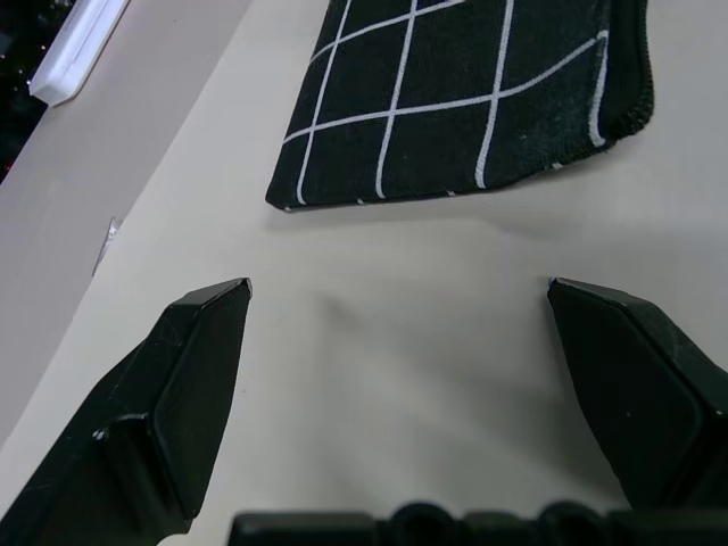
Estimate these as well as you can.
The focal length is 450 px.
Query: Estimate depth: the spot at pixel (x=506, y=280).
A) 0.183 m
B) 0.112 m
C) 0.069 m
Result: B
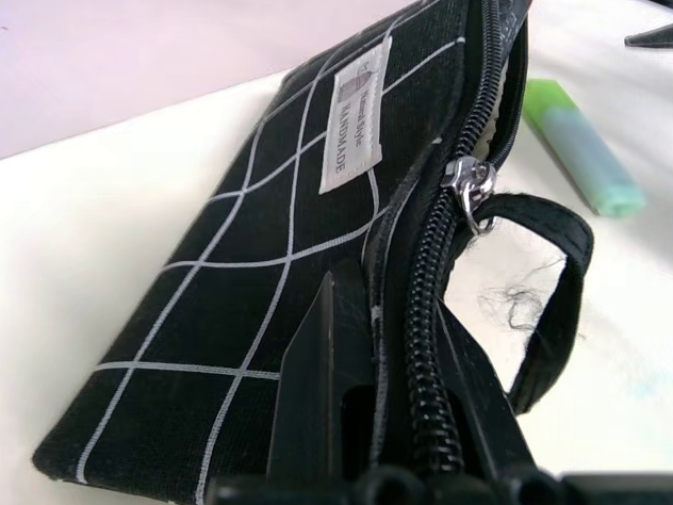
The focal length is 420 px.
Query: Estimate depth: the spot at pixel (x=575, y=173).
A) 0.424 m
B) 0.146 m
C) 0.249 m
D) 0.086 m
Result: C
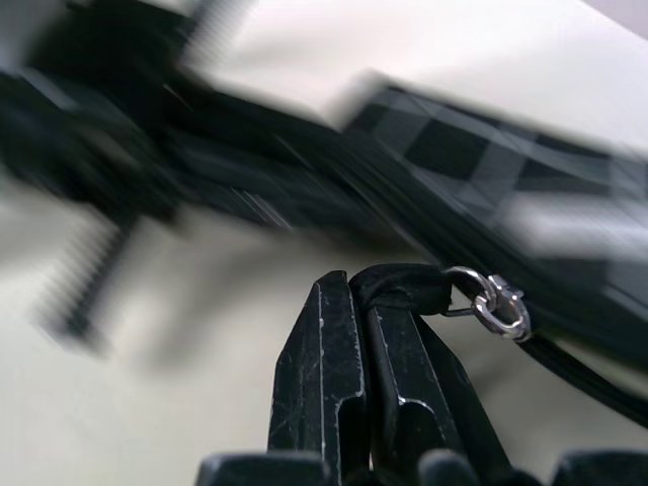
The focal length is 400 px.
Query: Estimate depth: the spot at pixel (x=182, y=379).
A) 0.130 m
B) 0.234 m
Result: A
